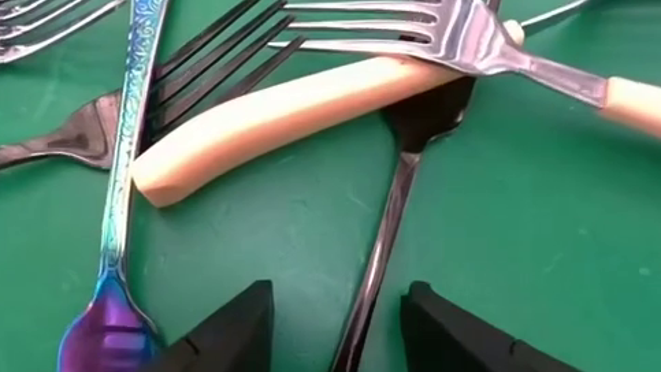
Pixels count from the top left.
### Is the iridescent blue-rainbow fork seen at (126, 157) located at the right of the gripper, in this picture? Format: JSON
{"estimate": false}

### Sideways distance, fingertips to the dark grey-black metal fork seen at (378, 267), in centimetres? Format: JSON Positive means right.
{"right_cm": 1.1}

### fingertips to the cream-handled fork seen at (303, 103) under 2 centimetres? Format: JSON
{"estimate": false}

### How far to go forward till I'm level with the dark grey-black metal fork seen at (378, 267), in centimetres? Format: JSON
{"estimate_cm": 0.6}

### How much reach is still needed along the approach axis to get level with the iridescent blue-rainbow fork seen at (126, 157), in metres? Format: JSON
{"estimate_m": 0.016}

